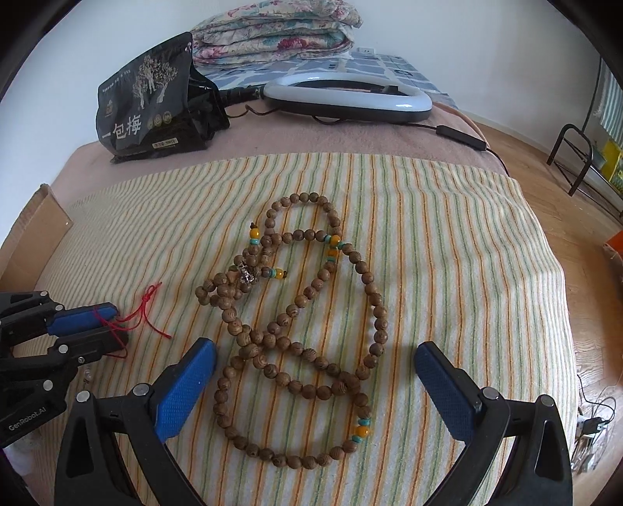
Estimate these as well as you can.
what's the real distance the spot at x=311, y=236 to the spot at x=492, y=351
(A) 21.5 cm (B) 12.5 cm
(B)
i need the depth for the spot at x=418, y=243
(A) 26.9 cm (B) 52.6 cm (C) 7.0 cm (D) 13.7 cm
(D)
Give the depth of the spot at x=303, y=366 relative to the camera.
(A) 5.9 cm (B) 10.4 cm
(B)
